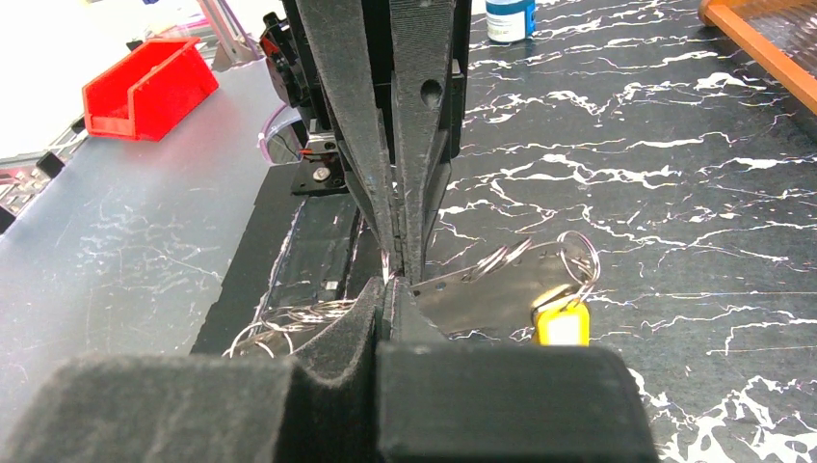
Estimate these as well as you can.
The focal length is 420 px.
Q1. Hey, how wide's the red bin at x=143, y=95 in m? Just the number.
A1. 0.195

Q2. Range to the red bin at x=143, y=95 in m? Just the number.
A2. 0.565

